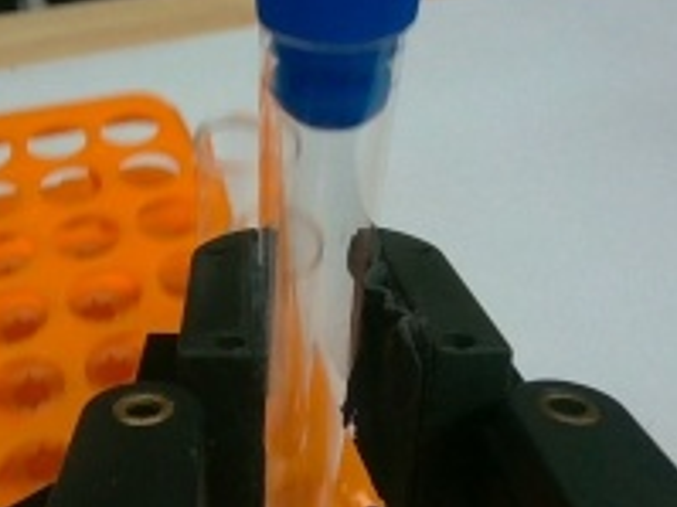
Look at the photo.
Out of the spot at pixel <494, 35> and the blue-capped tube at <324, 202>, the one further from the camera is the spot at pixel <494, 35>.
Out of the spot at pixel <648, 379> and the spot at pixel <290, 62>, the one further from the camera is the spot at pixel <648, 379>.
Out of the spot at pixel <117, 144> and the spot at pixel <280, 444>, the one further from the camera is the spot at pixel <117, 144>.
The spot at pixel <280, 444> lies at a distance from the blue-capped tube at <324, 202> of about 4 centimeters.
The actual distance between the spot at pixel <648, 379> and the spot at pixel <117, 144> is close to 18 centimeters.
From the lens, the spot at pixel <297, 396> is about 9 centimeters away.
The distance of the spot at pixel <290, 62> from the spot at pixel <494, 35> is about 36 centimeters.
